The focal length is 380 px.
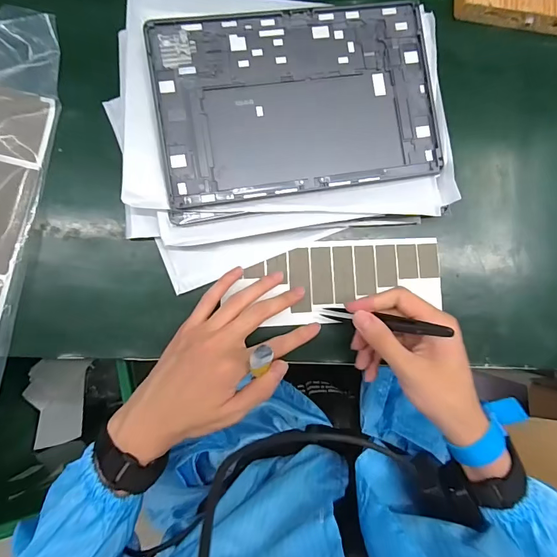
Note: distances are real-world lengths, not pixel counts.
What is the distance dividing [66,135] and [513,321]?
1.586 feet

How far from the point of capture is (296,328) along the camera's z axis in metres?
0.34

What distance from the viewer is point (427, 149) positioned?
348 mm

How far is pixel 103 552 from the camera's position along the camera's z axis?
323 mm

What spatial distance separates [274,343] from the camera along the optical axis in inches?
13.05

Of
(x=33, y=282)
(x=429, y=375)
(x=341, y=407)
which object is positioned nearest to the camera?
(x=429, y=375)

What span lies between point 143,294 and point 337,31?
1.009 feet

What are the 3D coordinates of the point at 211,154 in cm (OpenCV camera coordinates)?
(-5.9, -11.3, 33.9)

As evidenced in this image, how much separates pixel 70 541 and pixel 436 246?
0.40 metres

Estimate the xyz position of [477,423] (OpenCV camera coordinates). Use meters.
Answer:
(0.157, 0.113, 0.301)

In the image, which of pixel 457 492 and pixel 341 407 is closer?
pixel 457 492

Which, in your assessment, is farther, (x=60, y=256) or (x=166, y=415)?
(x=60, y=256)

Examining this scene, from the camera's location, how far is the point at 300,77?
0.34m

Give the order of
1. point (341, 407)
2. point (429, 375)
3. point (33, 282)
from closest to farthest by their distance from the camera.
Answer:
1. point (429, 375)
2. point (33, 282)
3. point (341, 407)

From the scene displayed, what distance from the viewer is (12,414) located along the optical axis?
71.8 cm

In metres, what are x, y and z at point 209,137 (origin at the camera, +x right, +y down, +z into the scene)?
(-0.062, -0.128, 0.338)

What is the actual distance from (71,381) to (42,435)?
10.1cm

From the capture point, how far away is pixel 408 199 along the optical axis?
0.34 m

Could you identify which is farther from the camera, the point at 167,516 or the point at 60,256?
the point at 167,516

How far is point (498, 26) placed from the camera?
1.258 ft

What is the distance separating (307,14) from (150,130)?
18.2cm

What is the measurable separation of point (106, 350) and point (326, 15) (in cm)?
37.4

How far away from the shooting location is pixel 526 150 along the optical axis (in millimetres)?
386
